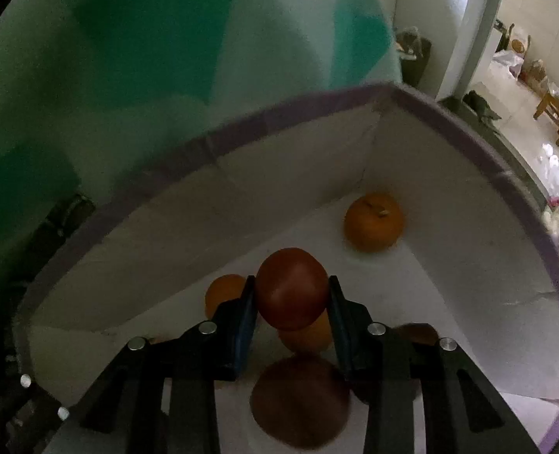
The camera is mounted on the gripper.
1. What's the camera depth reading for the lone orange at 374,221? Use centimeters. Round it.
16 centimetres.
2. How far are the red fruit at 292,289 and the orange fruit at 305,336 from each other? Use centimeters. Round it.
6 centimetres.
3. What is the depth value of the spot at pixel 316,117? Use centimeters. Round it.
12 centimetres.
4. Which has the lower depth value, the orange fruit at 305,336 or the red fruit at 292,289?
The red fruit.
